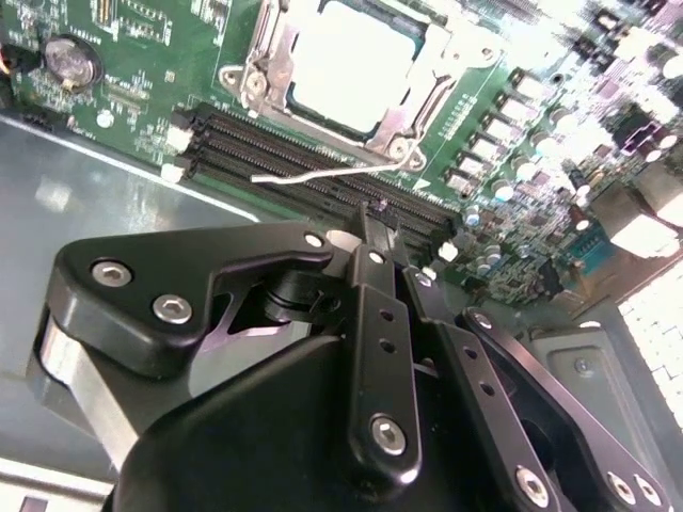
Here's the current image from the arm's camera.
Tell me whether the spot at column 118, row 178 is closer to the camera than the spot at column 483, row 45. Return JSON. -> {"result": false}
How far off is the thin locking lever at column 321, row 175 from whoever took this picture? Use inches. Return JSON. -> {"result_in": 8}
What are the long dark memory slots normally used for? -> They hold memory modules and connect them to the board.
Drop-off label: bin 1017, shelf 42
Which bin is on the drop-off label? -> The drop-off label says bin 1017.
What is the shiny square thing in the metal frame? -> A computer processor in its socket.
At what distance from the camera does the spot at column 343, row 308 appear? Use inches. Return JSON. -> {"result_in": 4}
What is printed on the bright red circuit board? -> The circuit board is green, not red.
